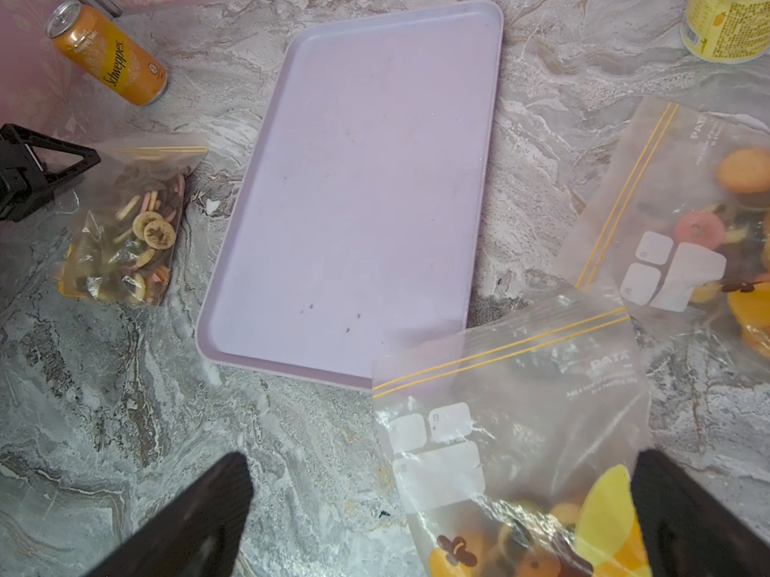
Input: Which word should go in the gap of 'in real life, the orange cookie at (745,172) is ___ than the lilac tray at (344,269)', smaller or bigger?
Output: smaller
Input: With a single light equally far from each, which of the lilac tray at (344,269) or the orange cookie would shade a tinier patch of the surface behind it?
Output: the orange cookie
